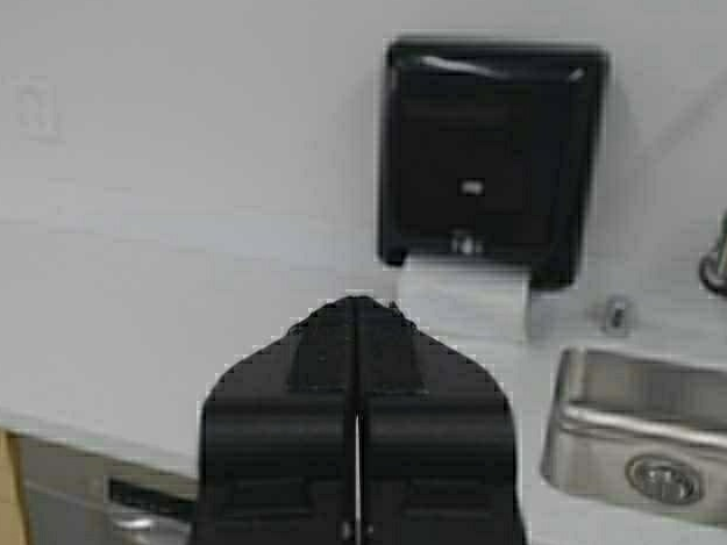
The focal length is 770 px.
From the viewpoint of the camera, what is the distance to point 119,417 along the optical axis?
93.6cm

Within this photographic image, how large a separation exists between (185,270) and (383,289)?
35.3 centimetres

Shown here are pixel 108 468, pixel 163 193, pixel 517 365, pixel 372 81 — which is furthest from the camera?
pixel 163 193

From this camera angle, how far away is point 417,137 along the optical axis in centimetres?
105.8

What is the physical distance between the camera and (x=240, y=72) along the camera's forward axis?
1300mm

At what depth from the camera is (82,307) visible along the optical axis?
3.971 feet

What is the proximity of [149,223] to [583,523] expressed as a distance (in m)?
0.991

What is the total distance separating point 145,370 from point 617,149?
74.9cm

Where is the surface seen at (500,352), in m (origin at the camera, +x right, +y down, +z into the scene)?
(0.198, 0.116, 1.109)

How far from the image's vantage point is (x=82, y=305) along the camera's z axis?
1.219 meters

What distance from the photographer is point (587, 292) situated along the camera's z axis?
4.017 feet

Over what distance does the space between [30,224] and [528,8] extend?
1041mm

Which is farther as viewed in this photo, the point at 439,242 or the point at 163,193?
the point at 163,193

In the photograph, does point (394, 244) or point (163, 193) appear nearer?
point (394, 244)

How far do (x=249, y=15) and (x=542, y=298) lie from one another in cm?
66.1

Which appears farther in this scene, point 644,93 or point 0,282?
point 0,282

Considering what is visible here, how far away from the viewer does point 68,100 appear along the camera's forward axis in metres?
1.434

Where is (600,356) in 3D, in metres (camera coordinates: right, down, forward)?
(0.352, 0.124, 1.136)

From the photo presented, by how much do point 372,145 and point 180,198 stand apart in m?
0.389

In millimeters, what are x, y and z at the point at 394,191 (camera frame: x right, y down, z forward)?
(45, -116, 1094)

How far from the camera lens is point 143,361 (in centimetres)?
106.0

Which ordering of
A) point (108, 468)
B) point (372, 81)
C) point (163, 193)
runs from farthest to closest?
point (163, 193) > point (372, 81) > point (108, 468)

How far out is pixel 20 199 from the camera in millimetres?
1546
